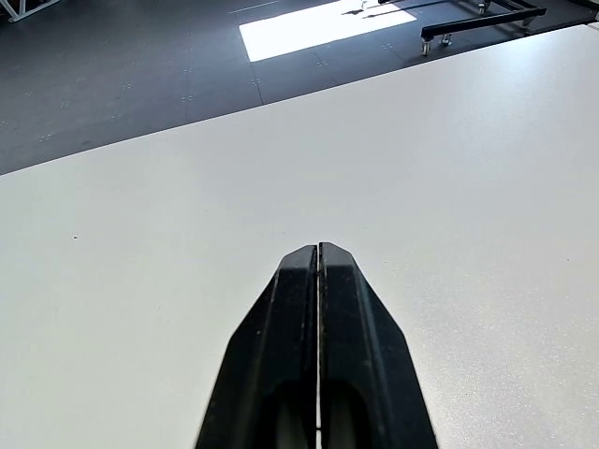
* **the surface at (287,125) vs the surface at (382,146) farther:** The surface at (287,125)
* **the surface at (395,115) observed depth:** 10.4 inches
* **measured depth of the surface at (185,137):** 11.6 inches
